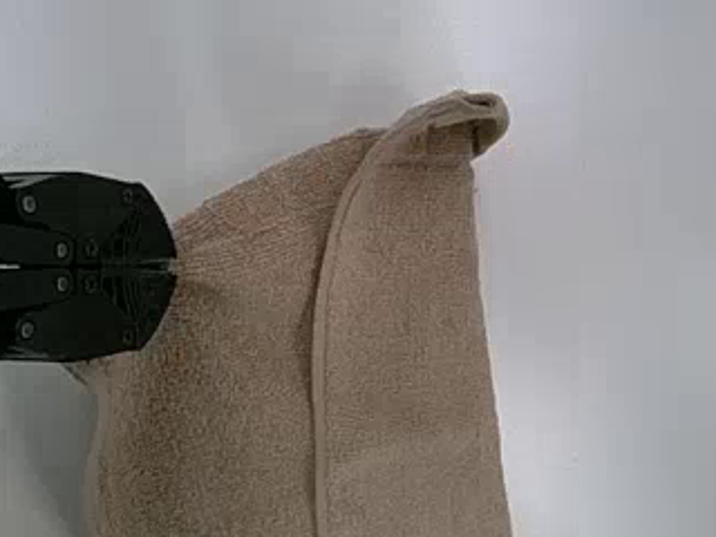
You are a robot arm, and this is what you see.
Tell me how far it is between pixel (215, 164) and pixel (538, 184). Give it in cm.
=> About 19.6 centimeters.
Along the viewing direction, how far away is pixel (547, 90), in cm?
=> That's 30.8 centimeters.
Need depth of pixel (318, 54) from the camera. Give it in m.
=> 0.247 meters, roughly.
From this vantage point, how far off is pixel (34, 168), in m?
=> Maybe 0.198 meters.
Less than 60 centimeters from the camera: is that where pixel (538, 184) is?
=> yes
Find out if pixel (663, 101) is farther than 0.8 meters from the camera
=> no
